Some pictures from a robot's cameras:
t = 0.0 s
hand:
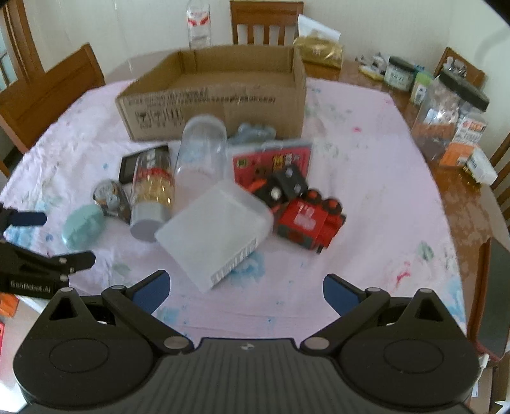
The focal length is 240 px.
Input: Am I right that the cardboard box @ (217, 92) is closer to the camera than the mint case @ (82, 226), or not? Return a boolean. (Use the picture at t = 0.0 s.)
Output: False
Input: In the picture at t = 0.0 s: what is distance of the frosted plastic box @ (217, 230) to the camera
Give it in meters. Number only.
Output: 0.19
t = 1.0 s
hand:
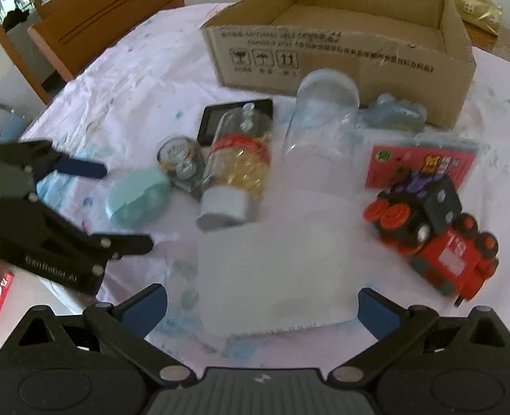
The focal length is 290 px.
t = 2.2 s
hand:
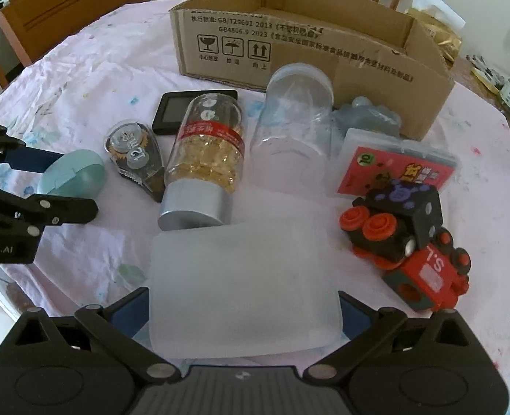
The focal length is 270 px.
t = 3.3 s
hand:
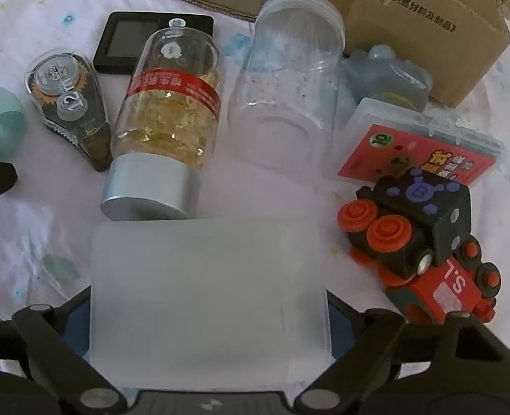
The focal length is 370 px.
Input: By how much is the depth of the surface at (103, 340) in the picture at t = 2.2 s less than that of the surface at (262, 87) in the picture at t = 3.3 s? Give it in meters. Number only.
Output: 0.10
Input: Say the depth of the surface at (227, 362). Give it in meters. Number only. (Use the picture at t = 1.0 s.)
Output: 0.16
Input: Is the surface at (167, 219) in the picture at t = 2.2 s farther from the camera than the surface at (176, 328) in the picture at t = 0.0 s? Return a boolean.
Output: False
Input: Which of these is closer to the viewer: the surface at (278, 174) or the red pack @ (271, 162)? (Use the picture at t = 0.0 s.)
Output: surface at (278, 174)
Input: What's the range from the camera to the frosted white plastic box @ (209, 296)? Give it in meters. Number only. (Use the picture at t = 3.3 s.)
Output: 0.11
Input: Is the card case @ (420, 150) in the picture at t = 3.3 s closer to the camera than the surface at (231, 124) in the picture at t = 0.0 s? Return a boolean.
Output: True
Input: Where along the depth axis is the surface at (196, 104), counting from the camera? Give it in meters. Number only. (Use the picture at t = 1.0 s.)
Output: 0.30
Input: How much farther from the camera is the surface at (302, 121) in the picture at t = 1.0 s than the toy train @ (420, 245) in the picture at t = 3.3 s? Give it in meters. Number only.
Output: 0.06
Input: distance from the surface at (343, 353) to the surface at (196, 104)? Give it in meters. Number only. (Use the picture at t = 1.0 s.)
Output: 0.27
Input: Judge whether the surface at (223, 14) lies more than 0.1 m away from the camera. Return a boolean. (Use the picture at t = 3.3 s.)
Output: True
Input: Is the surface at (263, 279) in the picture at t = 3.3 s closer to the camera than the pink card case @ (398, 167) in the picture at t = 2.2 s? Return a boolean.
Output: True
